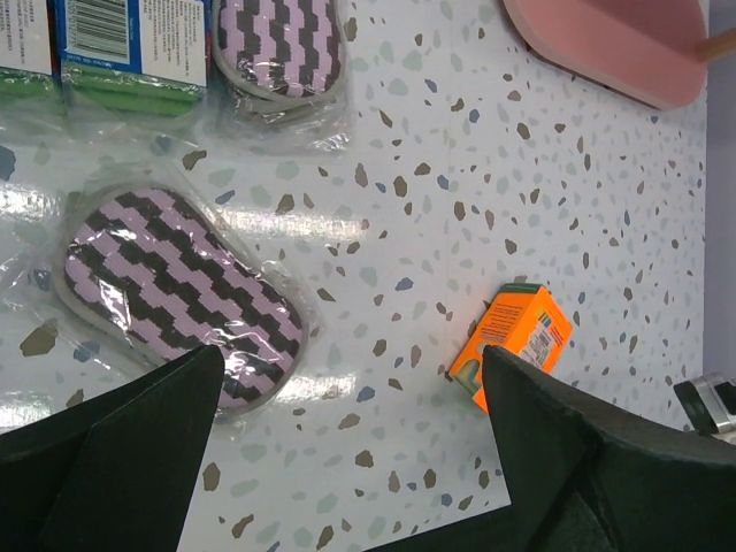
Input: Would the purple zigzag pack seen at x=183, y=298 appear on the left or right if this photo were shown mirrored? Format: JSON
Output: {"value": "right"}
Input: Is the purple zigzag pack seen at x=183, y=298 most distant from the left or right edge of the photo? Format: JSON
Output: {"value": "right"}
